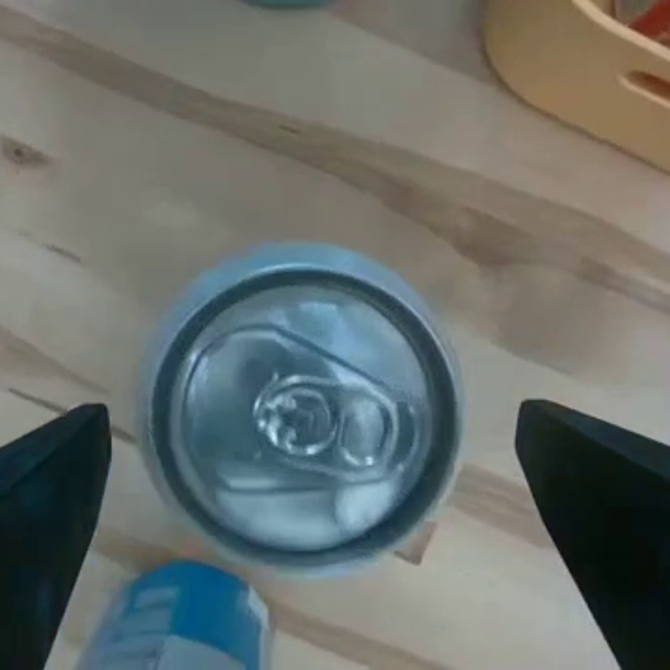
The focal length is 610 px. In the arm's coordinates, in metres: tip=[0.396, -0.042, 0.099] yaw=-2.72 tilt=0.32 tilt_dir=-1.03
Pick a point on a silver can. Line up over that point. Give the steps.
Silver can: pixel (302, 399)
Spot straight below the gripper: (330, 435)
Error right in the image ~ -0.005 m
Error up in the image ~ 0.007 m
Image right, in the arm's axes = (cos(yaw), sin(yaw)) = (cos(-2.72), sin(-2.72)) = (-0.912, -0.409)
Image up, in the arm's axes = (-sin(yaw), cos(yaw)) = (0.409, -0.912)
Move = error right * image right + error up * image up = -0.005 * (-0.912, -0.409) + 0.007 * (0.409, -0.912) = (0.007, -0.004) m
Target = tip + move = (0.396, -0.042) + (0.007, -0.004) = (0.403, -0.046) m
Distance to move = sqrt(0.007**2 + (-0.004)**2) = 0.008 m
Lined up before moving (within 0.02 m)? 0.008 < 0.02, so yes
